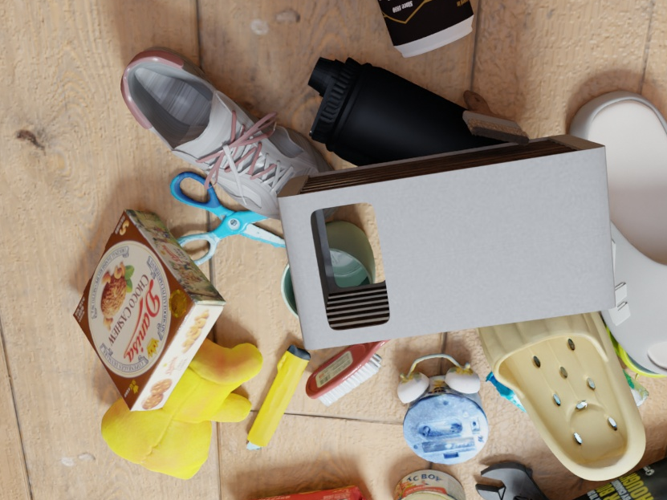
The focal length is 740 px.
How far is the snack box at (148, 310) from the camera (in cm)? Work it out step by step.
Edge pixels: (126, 210), (153, 410)
Physical size across the view: about 20.2 cm
Size in the image = sqrt((153 - 126)^2 + (410 - 210)^2) = 202 px
Depth = focal length * physical size / size in the image = 740 * 20.2 / 202 = 74.0 cm
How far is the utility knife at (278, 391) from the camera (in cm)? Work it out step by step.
Edge pixels: (300, 348), (253, 450)
Physical size across the view: about 12.7 cm
Size in the image = sqrt((300 - 253)^2 + (450 - 348)^2) = 112 px
Depth = focal length * physical size / size in the image = 740 * 12.7 / 112 = 83.9 cm
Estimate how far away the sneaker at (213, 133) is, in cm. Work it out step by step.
Edge pixels: (137, 54), (324, 172)
Physical size across the view: about 20.1 cm
Size in the image = sqrt((324 - 137)^2 + (172 - 54)^2) = 221 px
Depth = focal length * physical size / size in the image = 740 * 20.1 / 221 = 67.3 cm
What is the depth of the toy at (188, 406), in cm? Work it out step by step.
Edge pixels: (244, 343), (135, 464)
Physical size across the view: about 17.8 cm
Size in the image = sqrt((244 - 135)^2 + (464 - 343)^2) = 163 px
Depth = focal length * physical size / size in the image = 740 * 17.8 / 163 = 80.8 cm
